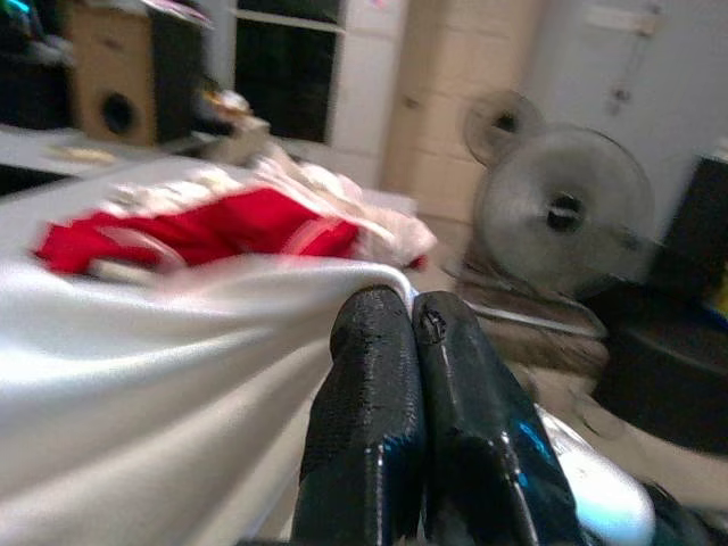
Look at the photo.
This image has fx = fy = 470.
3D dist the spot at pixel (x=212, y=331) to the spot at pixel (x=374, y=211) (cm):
64.3
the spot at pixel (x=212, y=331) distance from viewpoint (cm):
10.7
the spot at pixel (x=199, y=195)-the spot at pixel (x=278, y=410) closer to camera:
spot at pixel (x=278, y=410)
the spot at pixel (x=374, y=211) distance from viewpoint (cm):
73.7
